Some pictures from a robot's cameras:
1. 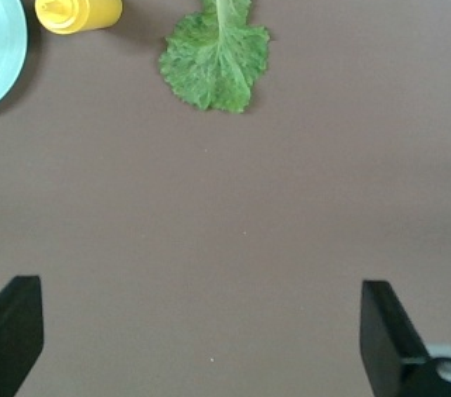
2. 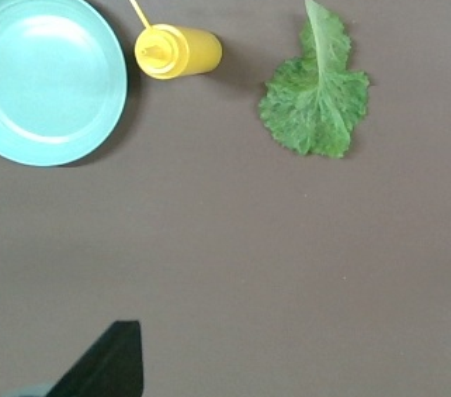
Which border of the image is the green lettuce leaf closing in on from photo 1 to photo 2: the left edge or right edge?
right edge
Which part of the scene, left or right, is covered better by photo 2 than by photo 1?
left
